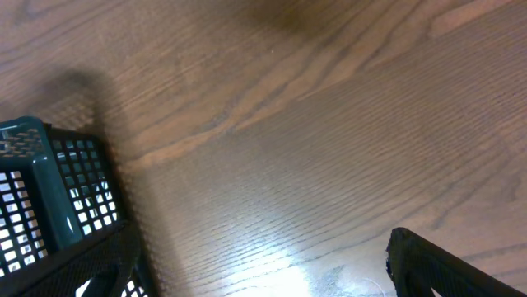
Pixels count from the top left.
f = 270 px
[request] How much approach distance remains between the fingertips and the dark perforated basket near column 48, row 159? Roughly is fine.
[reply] 14 cm.
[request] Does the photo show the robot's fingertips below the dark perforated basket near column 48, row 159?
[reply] Yes.
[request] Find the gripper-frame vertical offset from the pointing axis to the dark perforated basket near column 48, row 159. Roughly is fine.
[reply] 4 cm down.
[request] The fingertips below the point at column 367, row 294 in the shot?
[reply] No.
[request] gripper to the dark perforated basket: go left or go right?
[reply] Left.
